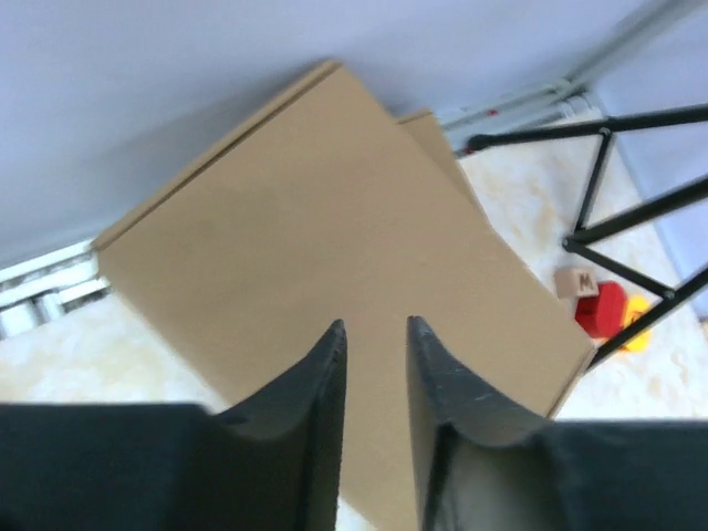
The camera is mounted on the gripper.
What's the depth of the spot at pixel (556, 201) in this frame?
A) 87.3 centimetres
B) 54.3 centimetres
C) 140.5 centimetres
B
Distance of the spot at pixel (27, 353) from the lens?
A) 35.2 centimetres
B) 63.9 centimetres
A
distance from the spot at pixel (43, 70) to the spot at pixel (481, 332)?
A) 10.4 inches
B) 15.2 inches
A
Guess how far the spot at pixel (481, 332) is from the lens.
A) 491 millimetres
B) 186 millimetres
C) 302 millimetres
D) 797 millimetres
C
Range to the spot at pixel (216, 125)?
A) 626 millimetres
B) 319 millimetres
B
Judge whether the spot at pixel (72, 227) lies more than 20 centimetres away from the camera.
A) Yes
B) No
A
